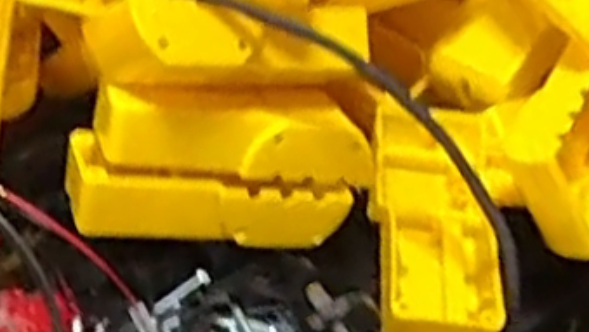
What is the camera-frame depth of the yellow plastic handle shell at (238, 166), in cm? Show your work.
Edges: (67, 164), (373, 170)
Physical size across the line of sight ≈ 12.9 cm
Size in pixels = sqrt((373 - 67)^2 + (170 - 164)^2) = 306 px
Focal length ≈ 1060 px
Depth = focal length * physical size / size in pixels = 1060 * 12.9 / 306 = 44.7 cm
